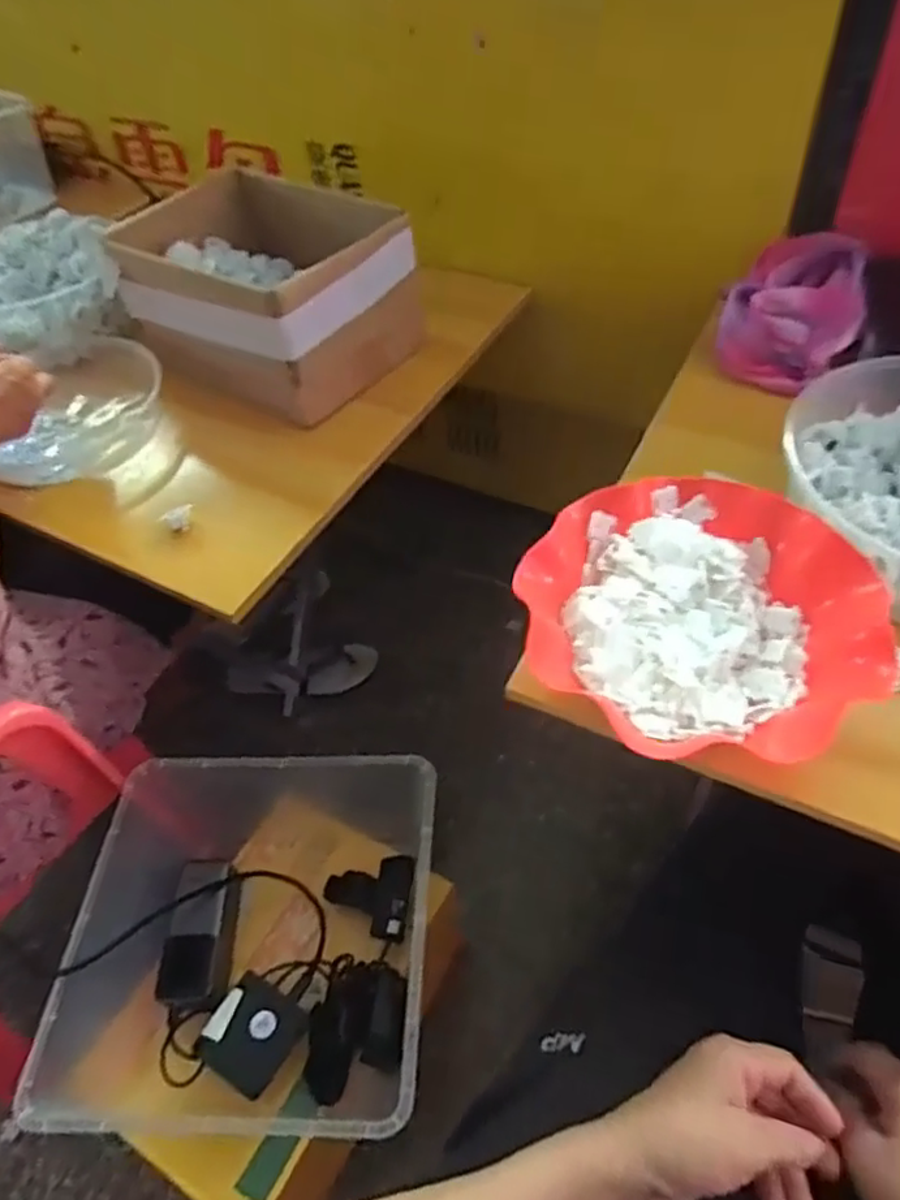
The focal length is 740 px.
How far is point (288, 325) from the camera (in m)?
0.77
